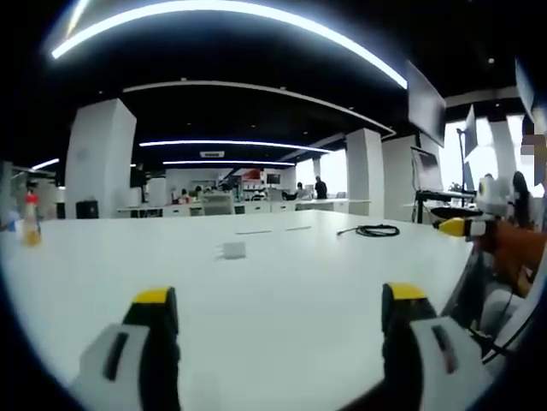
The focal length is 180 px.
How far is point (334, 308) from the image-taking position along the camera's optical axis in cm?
18.1

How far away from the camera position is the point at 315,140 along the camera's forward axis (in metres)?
5.472

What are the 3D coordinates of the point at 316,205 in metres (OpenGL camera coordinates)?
(0.742, -0.014, -3.295)

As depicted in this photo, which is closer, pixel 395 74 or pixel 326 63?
pixel 395 74

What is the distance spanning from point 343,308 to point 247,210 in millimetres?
2565

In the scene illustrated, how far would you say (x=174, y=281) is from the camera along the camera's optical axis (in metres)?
0.238

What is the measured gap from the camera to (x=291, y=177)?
5973 millimetres

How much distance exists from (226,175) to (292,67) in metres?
4.123

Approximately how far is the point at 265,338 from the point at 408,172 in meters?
5.417

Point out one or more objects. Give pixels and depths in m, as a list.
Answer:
- adapter (232, 249): 0.365 m

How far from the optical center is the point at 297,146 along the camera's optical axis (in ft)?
18.424

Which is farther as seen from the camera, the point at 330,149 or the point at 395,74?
the point at 330,149

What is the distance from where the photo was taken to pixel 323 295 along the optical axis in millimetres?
214

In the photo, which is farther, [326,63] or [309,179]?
[309,179]

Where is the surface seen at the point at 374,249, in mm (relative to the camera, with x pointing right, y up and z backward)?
(241, -111, -385)

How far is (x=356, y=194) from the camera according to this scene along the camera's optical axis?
4.460m

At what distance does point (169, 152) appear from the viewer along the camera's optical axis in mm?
4942

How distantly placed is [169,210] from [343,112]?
4.005 metres
